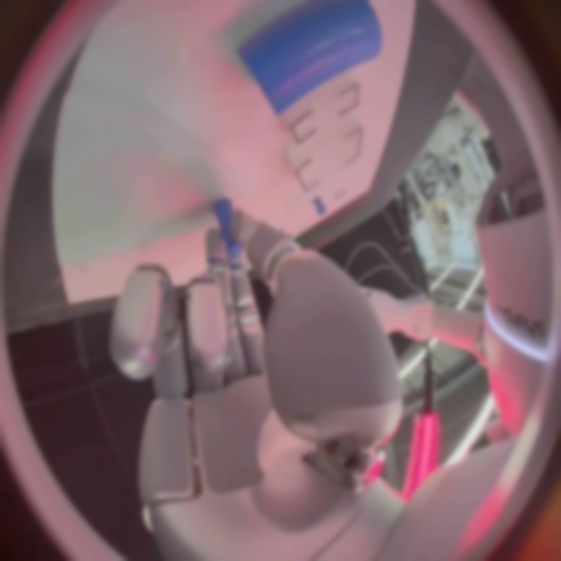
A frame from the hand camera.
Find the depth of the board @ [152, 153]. around 2.6 inches
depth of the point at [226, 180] around 4.8 inches
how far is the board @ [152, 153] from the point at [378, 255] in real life around 32.6 inches
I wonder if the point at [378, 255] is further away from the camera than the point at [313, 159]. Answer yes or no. yes
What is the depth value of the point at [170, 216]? around 4.7 inches
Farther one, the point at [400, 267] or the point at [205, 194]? the point at [400, 267]
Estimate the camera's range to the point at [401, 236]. around 24.3 inches
